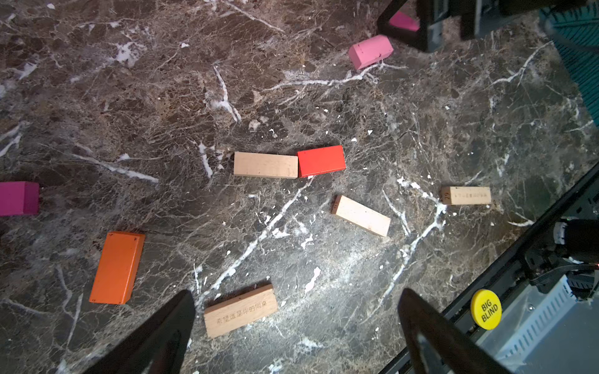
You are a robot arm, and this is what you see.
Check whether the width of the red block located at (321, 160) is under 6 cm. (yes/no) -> yes
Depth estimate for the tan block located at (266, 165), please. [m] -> Roughly 0.247 m.
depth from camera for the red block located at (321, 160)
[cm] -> 26.2 cm.
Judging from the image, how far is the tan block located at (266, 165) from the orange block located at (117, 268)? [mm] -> They're about 174 mm apart.
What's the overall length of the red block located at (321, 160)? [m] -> Around 0.061 m, longest side.
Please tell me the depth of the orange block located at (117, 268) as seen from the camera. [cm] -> Maybe 20.2 cm.
